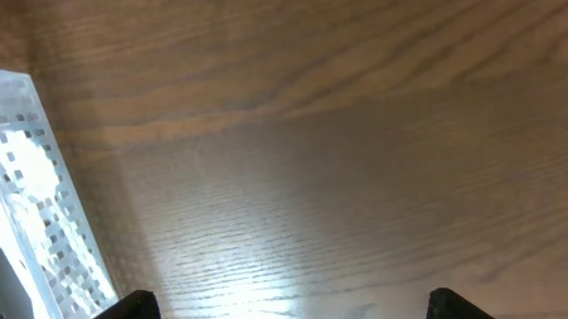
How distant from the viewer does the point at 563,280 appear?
0.36 metres

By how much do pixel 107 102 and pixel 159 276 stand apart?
0.528 feet

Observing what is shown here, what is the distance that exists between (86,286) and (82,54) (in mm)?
192

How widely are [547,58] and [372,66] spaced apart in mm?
140

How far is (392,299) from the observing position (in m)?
0.37

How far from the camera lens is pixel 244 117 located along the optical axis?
344 millimetres

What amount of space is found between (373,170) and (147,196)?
0.647 feet

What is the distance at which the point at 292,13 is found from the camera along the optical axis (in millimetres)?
328

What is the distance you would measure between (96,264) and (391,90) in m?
0.29

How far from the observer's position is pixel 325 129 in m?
0.34

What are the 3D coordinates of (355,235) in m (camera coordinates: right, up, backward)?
(0.063, -0.066, -0.357)

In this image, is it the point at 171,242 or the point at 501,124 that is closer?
the point at 501,124

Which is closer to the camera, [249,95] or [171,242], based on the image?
[249,95]

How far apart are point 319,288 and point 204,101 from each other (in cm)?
19.3

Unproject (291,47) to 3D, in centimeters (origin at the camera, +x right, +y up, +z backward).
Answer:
(0.6, 9.0, -33.2)

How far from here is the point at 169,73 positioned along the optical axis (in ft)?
1.11

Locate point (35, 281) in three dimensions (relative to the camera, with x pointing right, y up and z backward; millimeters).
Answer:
(-170, -84, -276)

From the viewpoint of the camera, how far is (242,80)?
33.9 cm

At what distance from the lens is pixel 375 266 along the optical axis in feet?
1.19

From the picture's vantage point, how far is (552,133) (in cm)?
33.5
